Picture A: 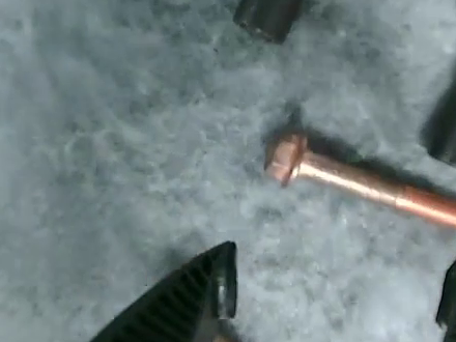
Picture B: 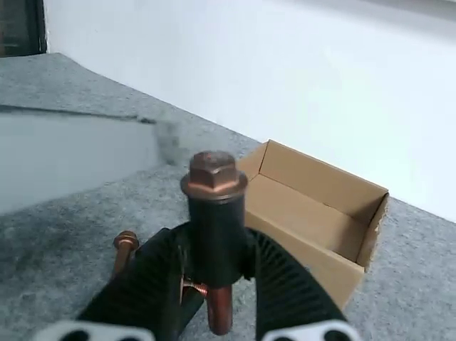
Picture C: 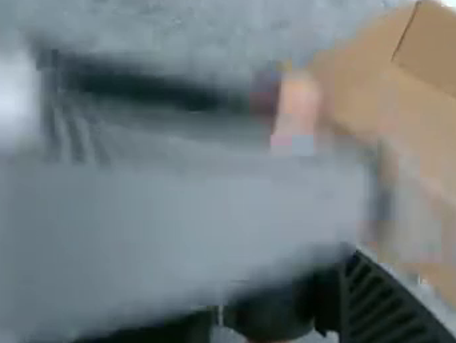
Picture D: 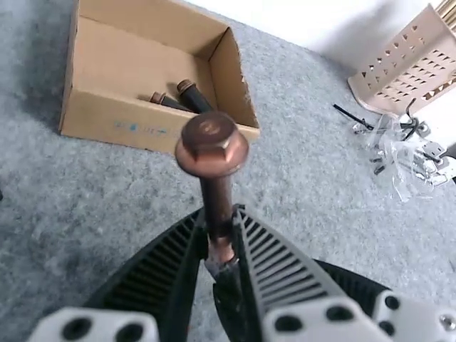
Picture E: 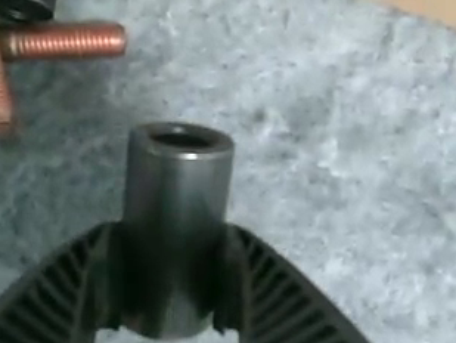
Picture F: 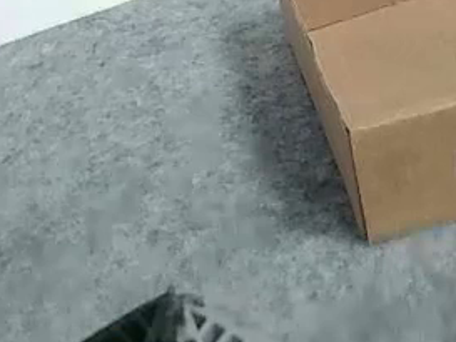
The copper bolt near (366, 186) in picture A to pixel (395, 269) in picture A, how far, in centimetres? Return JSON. {"answer_cm": 3.5}
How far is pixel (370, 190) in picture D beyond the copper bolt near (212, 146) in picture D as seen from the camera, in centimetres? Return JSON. {"answer_cm": 30.9}
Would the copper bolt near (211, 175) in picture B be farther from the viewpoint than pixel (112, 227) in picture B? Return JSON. {"answer": false}
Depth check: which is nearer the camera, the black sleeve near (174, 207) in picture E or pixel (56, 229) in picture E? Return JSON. {"answer": "black sleeve near (174, 207) in picture E"}
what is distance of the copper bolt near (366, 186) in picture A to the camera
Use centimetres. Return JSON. {"answer_cm": 15.6}
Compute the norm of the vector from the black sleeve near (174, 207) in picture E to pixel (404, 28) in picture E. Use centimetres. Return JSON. {"answer_cm": 10.2}
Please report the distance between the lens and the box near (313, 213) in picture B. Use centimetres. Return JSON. {"answer_cm": 36.7}
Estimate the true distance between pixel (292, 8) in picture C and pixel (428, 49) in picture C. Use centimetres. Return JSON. {"answer_cm": 10.2}
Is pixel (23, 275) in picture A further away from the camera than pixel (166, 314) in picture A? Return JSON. {"answer": true}
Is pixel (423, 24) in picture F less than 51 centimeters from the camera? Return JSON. {"answer": true}
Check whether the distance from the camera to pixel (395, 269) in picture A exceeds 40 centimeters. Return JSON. {"answer": false}
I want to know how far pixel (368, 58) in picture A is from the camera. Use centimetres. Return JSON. {"answer_cm": 15.5}
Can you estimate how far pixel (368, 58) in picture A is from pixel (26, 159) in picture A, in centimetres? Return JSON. {"answer_cm": 12.3}
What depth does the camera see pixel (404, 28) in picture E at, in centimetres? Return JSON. {"answer_cm": 18.3}
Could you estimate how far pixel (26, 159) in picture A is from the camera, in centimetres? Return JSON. {"answer_cm": 17.0}
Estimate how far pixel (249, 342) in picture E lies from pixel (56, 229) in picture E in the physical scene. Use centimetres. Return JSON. {"answer_cm": 8.7}
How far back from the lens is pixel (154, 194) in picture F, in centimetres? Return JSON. {"answer_cm": 30.8}
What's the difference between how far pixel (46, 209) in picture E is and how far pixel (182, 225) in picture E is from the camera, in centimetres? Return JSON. {"answer_cm": 5.8}
